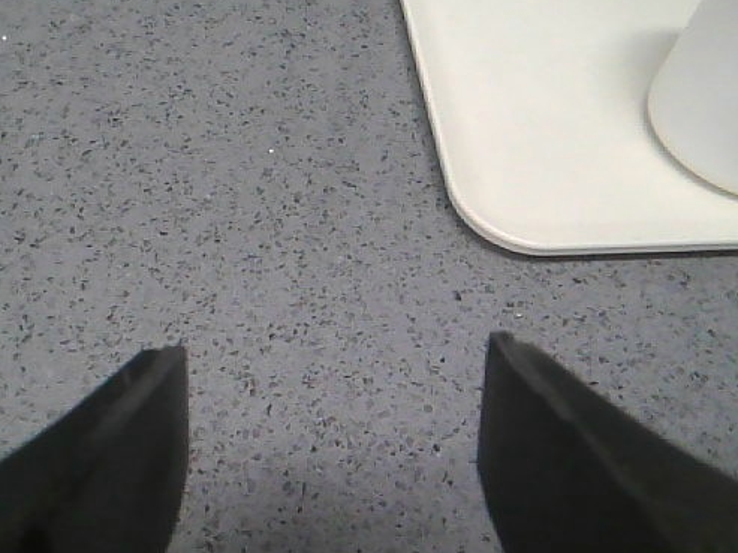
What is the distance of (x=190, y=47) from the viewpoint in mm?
334

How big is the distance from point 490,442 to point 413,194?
0.661ft

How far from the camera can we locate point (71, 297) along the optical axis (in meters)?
0.259

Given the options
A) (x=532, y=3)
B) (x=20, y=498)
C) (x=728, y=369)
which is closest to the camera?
(x=20, y=498)

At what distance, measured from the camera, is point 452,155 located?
319mm

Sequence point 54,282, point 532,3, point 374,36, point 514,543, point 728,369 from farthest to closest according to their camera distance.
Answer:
point 532,3
point 374,36
point 728,369
point 54,282
point 514,543

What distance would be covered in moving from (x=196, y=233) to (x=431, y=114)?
113 mm

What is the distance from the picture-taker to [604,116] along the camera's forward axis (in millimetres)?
347

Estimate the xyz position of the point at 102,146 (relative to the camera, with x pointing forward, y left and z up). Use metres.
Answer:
(0.296, 0.110, 0.054)

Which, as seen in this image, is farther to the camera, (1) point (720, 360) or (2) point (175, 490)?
(1) point (720, 360)

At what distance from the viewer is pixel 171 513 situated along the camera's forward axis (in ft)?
0.349

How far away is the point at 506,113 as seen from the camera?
33.9cm

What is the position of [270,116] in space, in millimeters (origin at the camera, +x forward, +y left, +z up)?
(319, 44, 71)

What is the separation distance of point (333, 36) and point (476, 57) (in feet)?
0.234

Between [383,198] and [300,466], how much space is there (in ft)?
0.379

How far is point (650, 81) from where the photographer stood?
14.35 inches

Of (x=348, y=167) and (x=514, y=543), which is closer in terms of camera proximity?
(x=514, y=543)

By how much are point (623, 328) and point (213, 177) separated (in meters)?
0.171

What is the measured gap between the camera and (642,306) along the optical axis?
11.59 inches

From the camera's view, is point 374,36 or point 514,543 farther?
point 374,36

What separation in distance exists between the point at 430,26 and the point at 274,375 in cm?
20.3

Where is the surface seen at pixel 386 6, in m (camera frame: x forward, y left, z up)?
(0.370, -0.009, 0.139)

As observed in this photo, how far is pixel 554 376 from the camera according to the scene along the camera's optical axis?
10.3 cm
